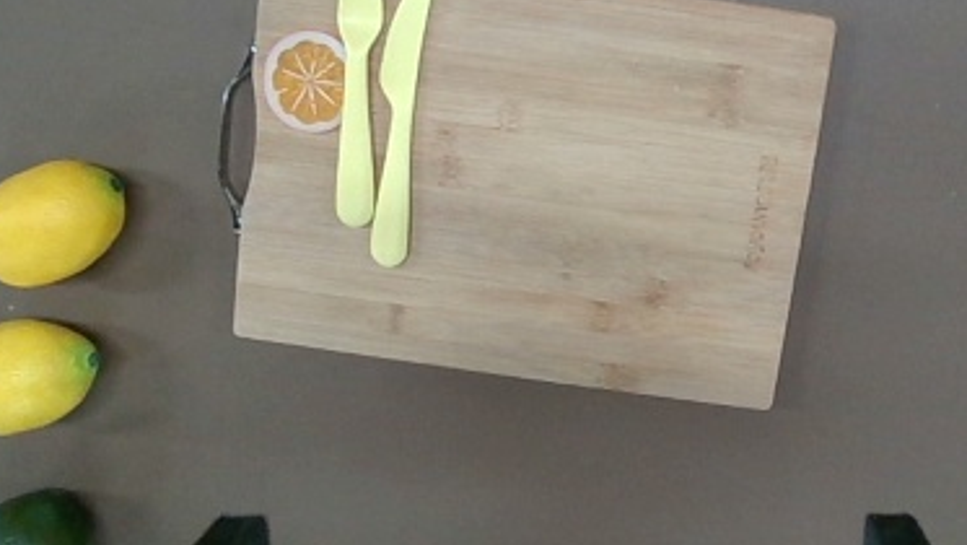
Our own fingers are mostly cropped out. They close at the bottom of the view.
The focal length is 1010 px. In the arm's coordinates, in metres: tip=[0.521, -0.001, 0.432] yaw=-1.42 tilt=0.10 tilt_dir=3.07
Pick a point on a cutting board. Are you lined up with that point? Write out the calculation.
Cutting board: at (550, 175)
Going straight down, the gripper lands at: (631, 129)
Gap right in the picture ≈ -0.046 m
Gap up in the picture ≈ -0.025 m
Picture right, in the arm's axes = (cos(yaw), sin(yaw)) = (cos(-1.42), sin(-1.42)) = (0.150, -0.989)
Picture up, in the arm's axes = (-sin(yaw), cos(yaw)) = (0.989, 0.150)
Move = gap right * picture right + gap up * picture up = -0.046 * (0.150, -0.989) + (-0.025) * (0.989, 0.150) = (-0.032, 0.042) m
Goal = tip + move = (0.521, -0.001) + (-0.032, 0.042) = (0.489, 0.041) m
Length of the move = sqrt((-0.032)^2 + 0.042^2) = 0.053 m
Lined up (within 0.02 m)? 0.053 >= 0.02, so no
